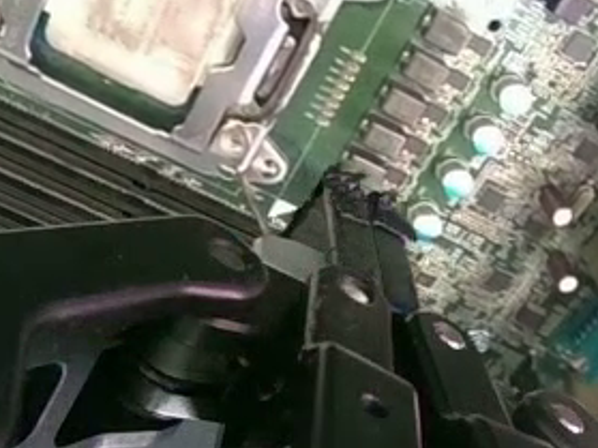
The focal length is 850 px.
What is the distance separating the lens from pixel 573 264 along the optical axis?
240 millimetres

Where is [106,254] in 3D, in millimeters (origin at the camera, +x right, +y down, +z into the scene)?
(-22, 4, 98)

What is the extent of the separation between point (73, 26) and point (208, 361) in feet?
0.42

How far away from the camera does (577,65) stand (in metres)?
0.22

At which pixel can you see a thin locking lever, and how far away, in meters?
[247,185], 0.234 meters

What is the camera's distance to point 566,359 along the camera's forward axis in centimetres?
25.8

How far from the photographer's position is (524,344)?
259mm

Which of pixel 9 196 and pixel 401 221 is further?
pixel 9 196

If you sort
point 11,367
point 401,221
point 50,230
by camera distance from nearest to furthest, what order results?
point 11,367, point 50,230, point 401,221

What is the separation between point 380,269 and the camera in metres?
0.14

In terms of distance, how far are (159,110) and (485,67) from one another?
8.4cm

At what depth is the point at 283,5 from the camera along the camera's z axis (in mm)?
208

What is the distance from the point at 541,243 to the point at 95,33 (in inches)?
5.24

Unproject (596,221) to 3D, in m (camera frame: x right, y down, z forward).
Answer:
(0.083, 0.000, 0.238)

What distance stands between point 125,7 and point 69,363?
13.3 centimetres

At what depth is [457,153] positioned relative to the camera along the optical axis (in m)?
0.23

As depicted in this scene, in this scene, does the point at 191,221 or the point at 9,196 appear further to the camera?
the point at 9,196

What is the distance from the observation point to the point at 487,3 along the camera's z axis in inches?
8.31
